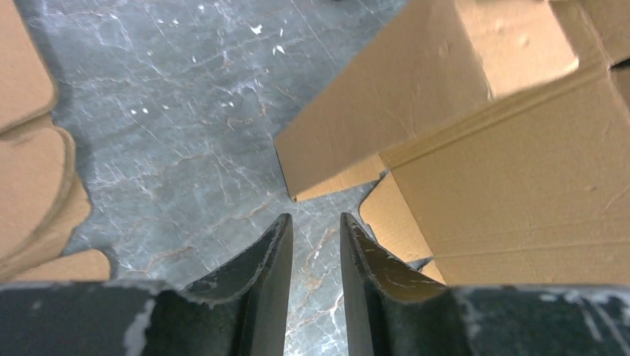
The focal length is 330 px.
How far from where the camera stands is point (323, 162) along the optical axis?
0.673ft

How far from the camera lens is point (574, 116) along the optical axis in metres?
0.171

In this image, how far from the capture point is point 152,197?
0.220 metres

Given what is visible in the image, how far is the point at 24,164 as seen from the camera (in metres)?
0.169

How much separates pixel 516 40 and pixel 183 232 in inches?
8.27

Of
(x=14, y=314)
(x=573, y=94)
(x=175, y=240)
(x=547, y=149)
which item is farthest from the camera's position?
(x=175, y=240)

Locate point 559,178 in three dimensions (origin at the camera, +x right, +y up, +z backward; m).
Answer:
(0.143, 0.000, -0.190)

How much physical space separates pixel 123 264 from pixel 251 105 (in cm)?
14.4

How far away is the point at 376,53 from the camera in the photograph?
14.6 cm

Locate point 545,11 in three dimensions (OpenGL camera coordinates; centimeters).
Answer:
(8.4, 6.1, -11.9)

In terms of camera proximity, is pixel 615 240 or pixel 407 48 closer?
pixel 407 48

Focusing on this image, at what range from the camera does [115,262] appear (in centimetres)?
20.2

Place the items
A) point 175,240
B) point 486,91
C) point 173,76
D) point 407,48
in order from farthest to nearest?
point 173,76
point 175,240
point 407,48
point 486,91

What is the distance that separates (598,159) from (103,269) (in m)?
0.275

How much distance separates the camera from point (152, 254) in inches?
8.35

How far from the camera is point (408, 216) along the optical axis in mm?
303

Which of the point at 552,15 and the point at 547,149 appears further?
the point at 547,149

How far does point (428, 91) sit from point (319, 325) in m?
0.194

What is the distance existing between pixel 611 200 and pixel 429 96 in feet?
0.433

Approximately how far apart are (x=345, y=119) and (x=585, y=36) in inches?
4.77

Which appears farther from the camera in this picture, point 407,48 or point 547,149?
point 547,149

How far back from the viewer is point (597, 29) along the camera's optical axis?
0.500 feet

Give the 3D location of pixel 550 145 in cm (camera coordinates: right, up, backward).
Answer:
(13.5, 1.9, -18.6)
